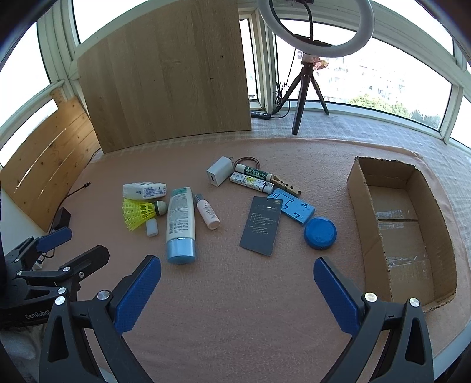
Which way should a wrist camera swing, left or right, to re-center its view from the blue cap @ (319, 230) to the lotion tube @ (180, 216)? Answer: Left.
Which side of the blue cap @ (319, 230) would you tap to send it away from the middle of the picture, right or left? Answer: Left.
